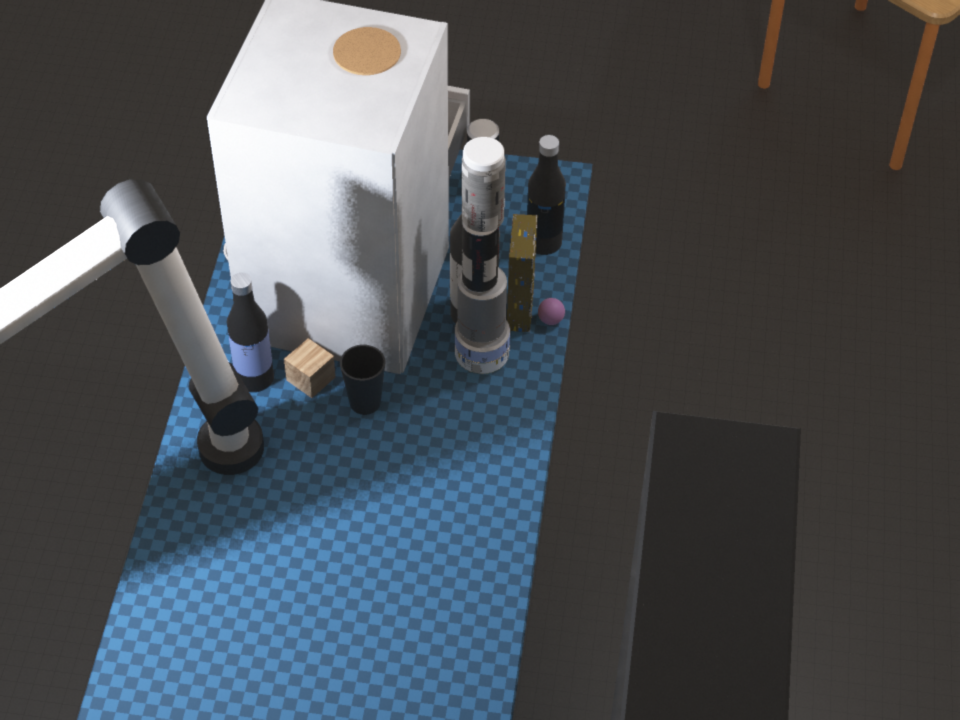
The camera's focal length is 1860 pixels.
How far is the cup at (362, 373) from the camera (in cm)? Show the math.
Physical span ≈ 10.7 cm
Edges: (362, 345), (362, 414)
Span in the image = 414 − 345 = 69 px
Depth = focal length × physical span ÷ span in the image = 1860 × 10.7 ÷ 69 = 288.4 cm
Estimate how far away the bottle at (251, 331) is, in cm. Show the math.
Physical span ≈ 5.8 cm
Edges: (228, 335), (267, 329)
Span in the image = √((267 − 228)² + (335 − 329)²) = 39 px
Depth = focal length × physical span ÷ span in the image = 1860 × 5.8 ÷ 39 = 276.6 cm
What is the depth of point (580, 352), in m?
3.883
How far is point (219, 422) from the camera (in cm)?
267.7
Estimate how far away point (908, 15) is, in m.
4.540
